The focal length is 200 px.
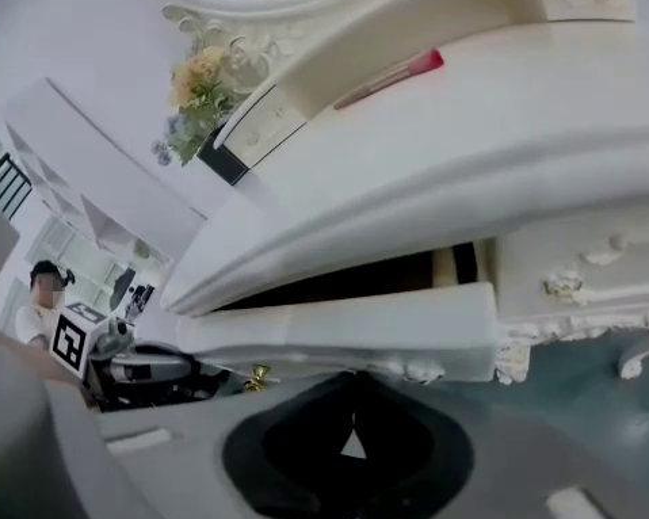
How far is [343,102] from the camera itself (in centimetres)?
18.0

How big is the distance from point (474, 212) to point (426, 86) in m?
0.11

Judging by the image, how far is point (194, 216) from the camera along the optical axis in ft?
3.03

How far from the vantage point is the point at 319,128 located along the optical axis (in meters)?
0.21

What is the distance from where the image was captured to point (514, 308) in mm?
108

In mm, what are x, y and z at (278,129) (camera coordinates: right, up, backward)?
(-85, 227, -329)

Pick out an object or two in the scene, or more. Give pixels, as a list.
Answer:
- dressing table (530, 129)
- pulled-out drawer (367, 327)

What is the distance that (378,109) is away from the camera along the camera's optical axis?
0.430ft

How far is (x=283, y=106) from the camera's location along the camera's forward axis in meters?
0.30

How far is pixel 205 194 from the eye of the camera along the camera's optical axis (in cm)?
80.7

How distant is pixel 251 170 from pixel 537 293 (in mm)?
515

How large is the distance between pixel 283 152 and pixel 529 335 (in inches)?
13.55

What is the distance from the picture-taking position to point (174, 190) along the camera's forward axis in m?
0.84

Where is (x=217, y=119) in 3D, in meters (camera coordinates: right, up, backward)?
(-0.245, 0.310, -0.394)
